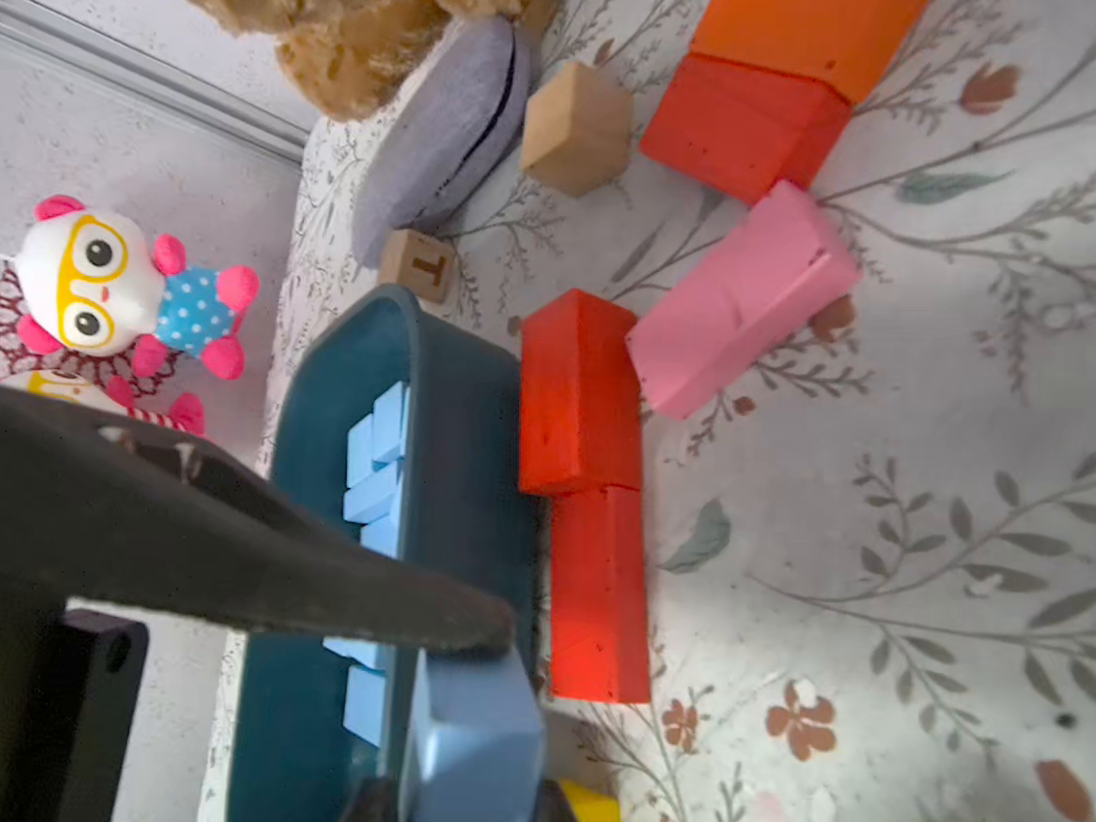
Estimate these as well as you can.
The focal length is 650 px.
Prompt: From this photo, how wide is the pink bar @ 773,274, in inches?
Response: 1.2 in or so.

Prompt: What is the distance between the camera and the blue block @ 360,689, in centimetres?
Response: 32.0 cm, roughly.

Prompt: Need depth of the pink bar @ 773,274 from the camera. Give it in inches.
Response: Estimated at 6.6 in.

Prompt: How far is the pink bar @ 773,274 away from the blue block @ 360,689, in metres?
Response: My estimate is 0.252 m.

